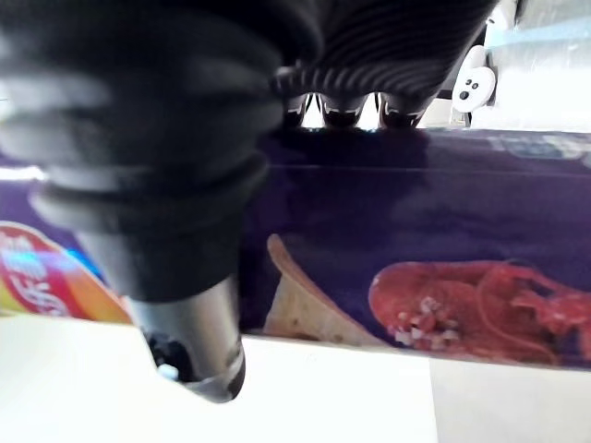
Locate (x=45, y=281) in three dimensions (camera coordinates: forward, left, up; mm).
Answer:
(90, 79, -16)

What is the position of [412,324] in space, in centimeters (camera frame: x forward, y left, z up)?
(7.9, -3.5, -2.6)

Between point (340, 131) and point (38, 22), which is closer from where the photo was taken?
point (38, 22)

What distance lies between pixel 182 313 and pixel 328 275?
39 millimetres

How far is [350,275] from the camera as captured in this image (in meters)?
0.078

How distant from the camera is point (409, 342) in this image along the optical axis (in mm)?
81

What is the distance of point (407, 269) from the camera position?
0.076 meters

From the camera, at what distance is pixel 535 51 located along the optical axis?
0.935 feet

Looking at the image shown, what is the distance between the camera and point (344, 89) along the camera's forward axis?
7.1cm

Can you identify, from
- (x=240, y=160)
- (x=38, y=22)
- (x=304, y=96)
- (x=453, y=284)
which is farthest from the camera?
(x=304, y=96)

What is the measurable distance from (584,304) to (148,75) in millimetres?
111

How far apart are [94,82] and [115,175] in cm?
1.4

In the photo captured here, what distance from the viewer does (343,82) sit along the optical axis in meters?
0.068

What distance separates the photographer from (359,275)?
78 mm

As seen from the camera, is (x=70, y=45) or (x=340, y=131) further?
(x=340, y=131)

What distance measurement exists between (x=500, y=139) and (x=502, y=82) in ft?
1.309

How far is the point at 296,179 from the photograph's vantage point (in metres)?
0.075

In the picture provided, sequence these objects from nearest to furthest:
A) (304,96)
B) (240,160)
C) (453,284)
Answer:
(240,160), (453,284), (304,96)

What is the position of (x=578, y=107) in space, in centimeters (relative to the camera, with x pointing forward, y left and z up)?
(22.6, -24.1, 10.3)

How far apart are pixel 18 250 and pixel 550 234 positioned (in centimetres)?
15.2

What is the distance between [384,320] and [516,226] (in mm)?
42

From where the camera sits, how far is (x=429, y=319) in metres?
0.078

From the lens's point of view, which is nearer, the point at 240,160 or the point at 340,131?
the point at 240,160
